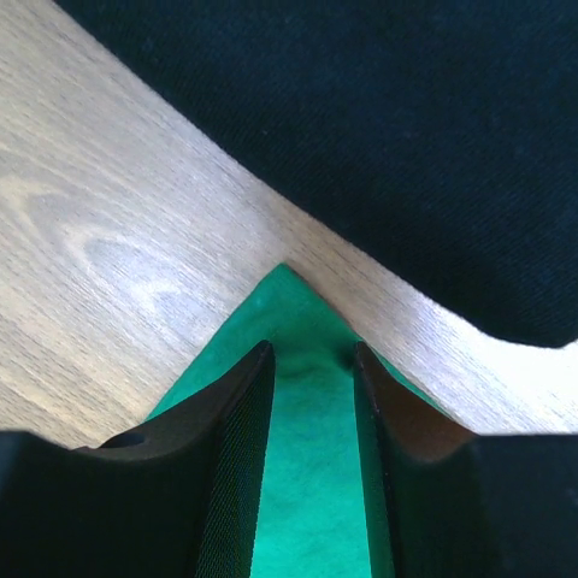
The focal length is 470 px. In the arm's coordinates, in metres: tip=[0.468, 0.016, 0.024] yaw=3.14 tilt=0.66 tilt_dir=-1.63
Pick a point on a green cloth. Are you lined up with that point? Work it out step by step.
Green cloth: pixel (312, 535)
Where the gripper would land if lowered vertically: (310, 349)
Gap right in the image ≈ -0.001 m
Gap up in the image ≈ -0.073 m
Image right, in the arm's axes = (cos(yaw), sin(yaw)) = (cos(3.14), sin(3.14)) = (-1.000, 0.002)
Image up, in the arm's axes = (-sin(yaw), cos(yaw)) = (-0.002, -1.000)
Move = gap right · image right + gap up · image up = -0.001 · (-1.000, 0.002) + (-0.073) · (-0.002, -1.000) = (0.001, 0.073) m
New position = tip + move = (0.468, 0.016) + (0.001, 0.073) = (0.469, 0.089) m
Distance to move = √(0.001² + 0.073²) = 0.073 m
Lined up (within 0.02 m)? 0.073 ≥ 0.02, so no
